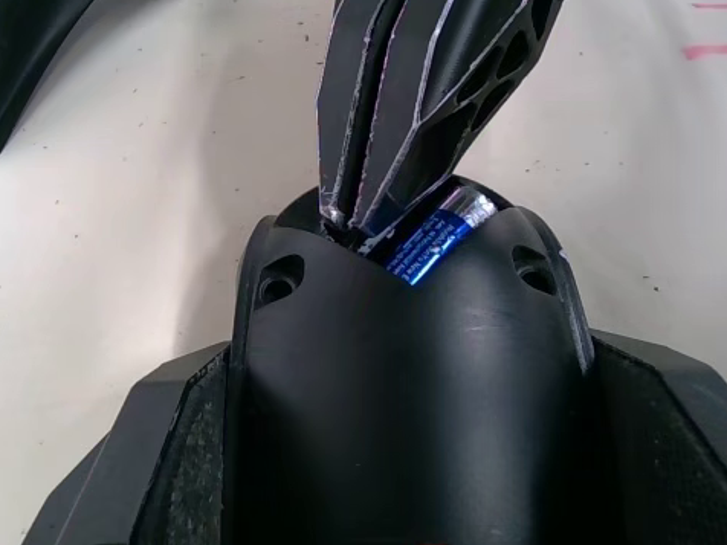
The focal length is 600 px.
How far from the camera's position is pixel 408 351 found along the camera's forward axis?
82 mm

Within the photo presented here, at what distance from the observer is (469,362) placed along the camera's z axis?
8.2 centimetres

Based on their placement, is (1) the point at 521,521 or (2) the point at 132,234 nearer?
(1) the point at 521,521

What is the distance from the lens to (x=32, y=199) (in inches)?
5.41

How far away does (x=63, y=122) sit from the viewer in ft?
0.495

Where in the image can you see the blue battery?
(437, 237)

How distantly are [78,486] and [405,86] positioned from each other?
0.218 feet

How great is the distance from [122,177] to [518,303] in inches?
3.87

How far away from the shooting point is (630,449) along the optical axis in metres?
0.077

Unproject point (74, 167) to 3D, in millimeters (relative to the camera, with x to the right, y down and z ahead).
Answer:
(-69, -25, 142)

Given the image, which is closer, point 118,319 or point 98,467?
point 98,467

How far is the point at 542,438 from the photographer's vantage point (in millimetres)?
79

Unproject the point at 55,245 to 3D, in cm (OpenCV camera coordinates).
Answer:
(-6.8, -0.6, 13.0)

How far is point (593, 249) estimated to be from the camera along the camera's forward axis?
12.9 cm

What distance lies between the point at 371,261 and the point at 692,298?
0.244 ft

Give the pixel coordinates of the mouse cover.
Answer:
(29, 5)

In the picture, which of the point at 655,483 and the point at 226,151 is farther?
the point at 226,151

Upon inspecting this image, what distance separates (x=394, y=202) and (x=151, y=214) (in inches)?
2.65

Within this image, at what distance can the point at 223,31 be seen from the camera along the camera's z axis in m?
0.168
